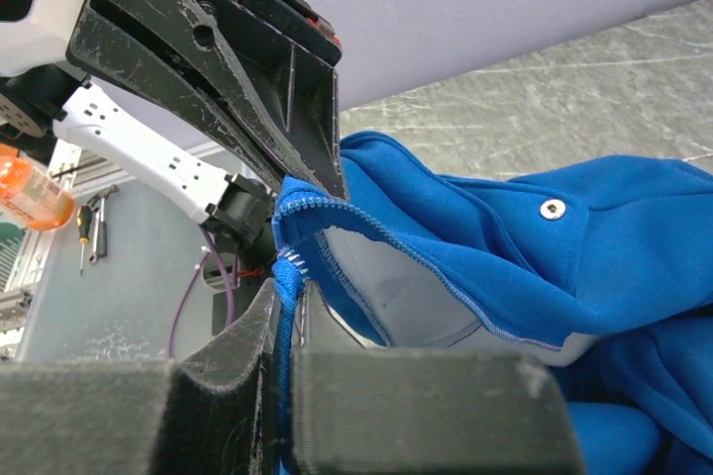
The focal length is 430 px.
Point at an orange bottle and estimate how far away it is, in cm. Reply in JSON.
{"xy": [15, 187], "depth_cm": 76.4}
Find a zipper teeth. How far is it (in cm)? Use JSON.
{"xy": [306, 203], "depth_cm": 13.8}
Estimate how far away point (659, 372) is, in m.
0.339
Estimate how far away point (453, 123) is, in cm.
67.4
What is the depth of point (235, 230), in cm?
52.3
